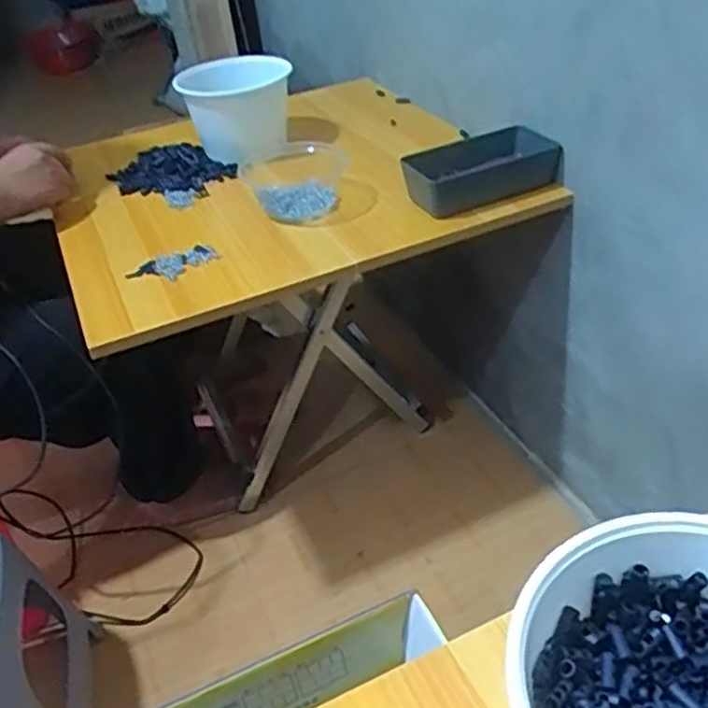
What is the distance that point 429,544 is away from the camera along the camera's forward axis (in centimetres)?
110.5

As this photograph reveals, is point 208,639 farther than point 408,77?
No

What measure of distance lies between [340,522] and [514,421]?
1.131 ft

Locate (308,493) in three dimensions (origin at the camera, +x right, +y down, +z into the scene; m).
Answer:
(-0.078, 0.239, 1.226)

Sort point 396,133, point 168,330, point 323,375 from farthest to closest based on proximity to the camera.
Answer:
1. point 323,375
2. point 396,133
3. point 168,330

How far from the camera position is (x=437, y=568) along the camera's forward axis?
1066mm

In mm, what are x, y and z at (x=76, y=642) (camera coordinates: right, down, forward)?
(-399, 413, 1027)

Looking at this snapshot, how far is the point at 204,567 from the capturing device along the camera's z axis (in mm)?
1113

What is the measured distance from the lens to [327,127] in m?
1.197

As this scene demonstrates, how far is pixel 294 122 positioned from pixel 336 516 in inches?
25.42

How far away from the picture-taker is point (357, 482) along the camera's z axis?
124.1 centimetres

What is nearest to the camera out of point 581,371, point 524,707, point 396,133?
point 524,707

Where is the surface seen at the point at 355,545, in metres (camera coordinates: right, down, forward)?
(0.002, 0.303, 1.131)

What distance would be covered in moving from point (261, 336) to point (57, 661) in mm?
629

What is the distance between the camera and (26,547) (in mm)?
1074

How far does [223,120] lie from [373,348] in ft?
1.940

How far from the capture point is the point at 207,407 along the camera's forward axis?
4.682ft

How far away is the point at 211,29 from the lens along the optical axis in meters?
1.979

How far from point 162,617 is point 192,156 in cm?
67.8

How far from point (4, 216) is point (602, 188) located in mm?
773

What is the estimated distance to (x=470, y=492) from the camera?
1.156m
